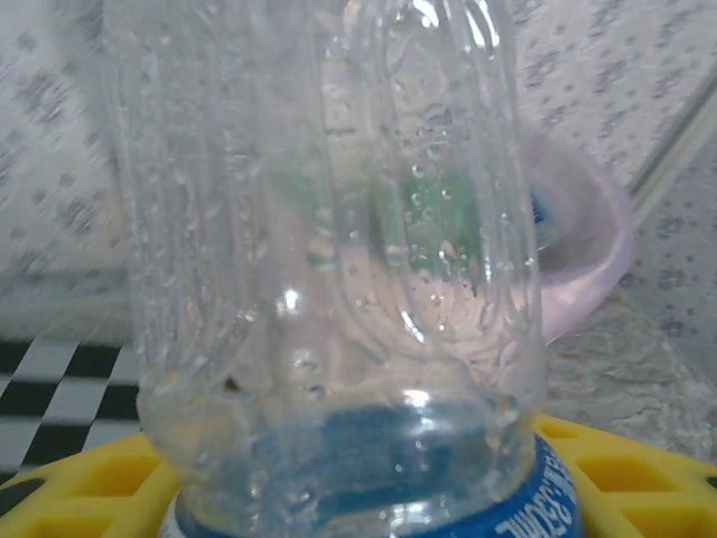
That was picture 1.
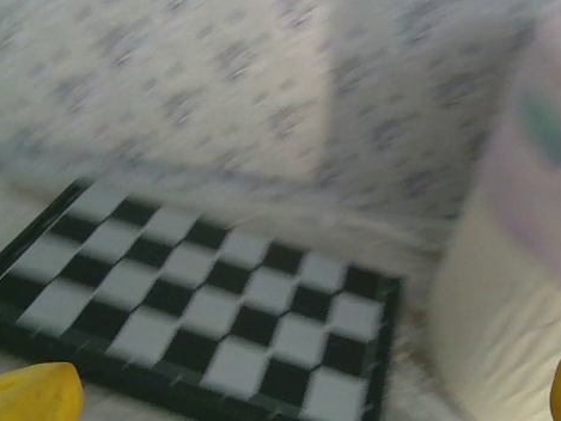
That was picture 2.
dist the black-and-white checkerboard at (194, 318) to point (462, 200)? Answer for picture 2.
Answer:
~0.375 meters
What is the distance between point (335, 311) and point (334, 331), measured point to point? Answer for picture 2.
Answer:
Best guess: 0.021 meters.
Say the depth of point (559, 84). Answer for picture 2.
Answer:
I'd say 0.250 meters.
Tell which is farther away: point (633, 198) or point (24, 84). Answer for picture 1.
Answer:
I think point (633, 198).
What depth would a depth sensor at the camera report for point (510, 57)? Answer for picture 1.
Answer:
0.495 meters from the camera.
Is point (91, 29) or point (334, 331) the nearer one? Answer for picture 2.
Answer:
That's point (334, 331).
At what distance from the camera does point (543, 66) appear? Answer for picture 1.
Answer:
The depth is 0.528 meters.
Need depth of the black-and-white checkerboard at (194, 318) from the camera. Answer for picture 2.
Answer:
It's roughly 0.399 meters from the lens.
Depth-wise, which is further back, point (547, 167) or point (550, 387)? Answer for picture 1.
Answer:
Point (550, 387), by depth.
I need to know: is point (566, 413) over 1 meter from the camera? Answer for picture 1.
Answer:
nope
